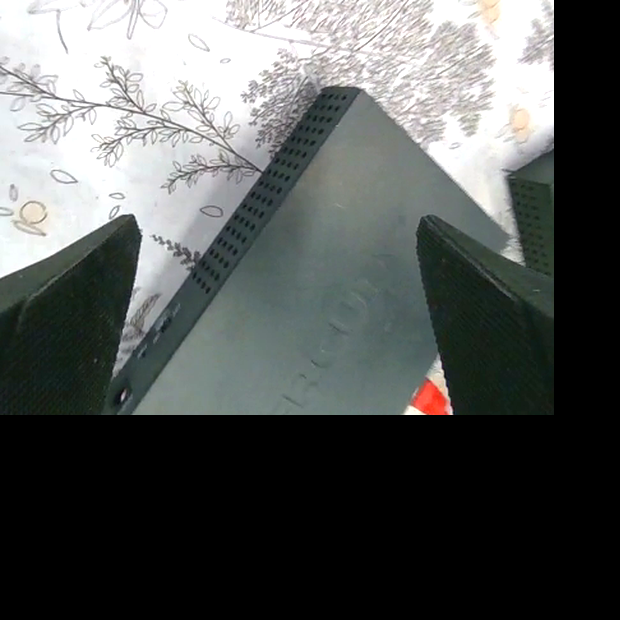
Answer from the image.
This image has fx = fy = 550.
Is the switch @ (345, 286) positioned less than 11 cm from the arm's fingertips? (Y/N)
Y
